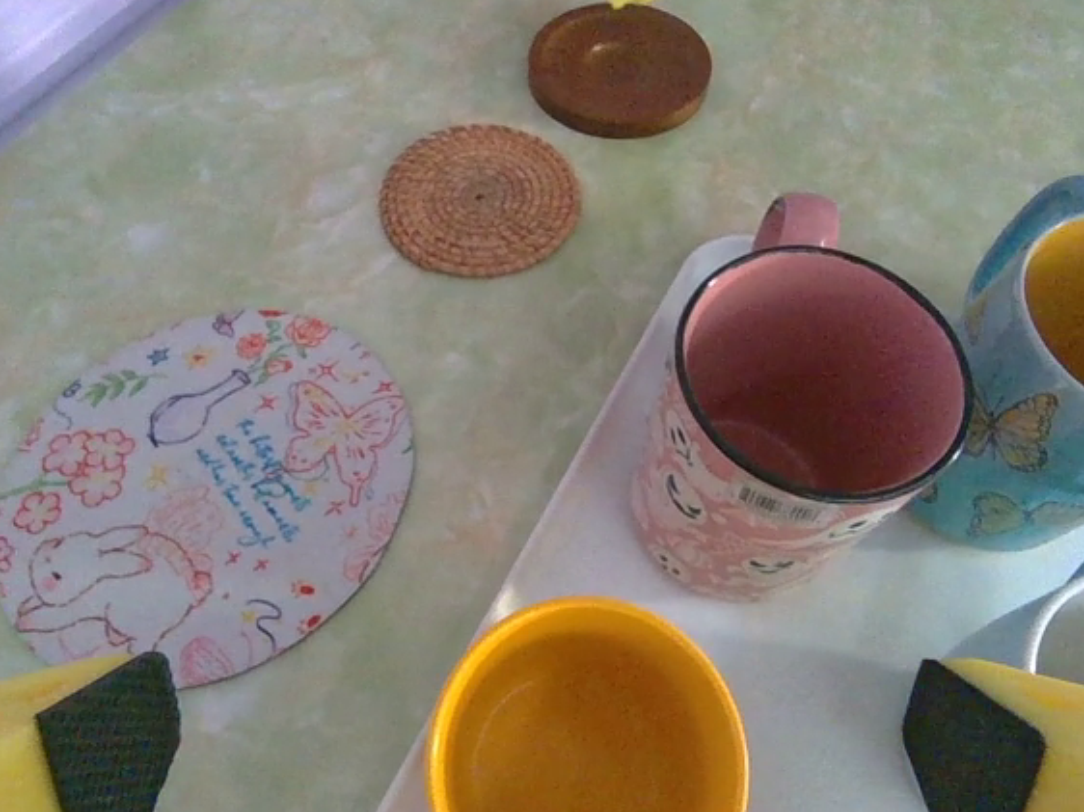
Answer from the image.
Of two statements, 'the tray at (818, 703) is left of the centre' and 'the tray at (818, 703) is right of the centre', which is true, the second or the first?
the second
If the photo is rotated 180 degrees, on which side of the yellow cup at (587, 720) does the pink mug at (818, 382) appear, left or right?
left
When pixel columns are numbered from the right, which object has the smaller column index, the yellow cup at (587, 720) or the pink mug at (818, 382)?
the pink mug
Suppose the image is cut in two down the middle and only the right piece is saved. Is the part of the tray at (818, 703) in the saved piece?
yes
